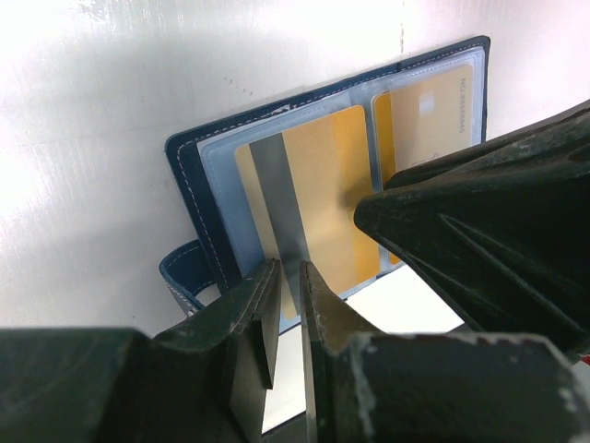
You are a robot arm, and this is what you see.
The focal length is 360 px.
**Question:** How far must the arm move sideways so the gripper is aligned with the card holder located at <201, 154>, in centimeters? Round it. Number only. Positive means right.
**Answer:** -3

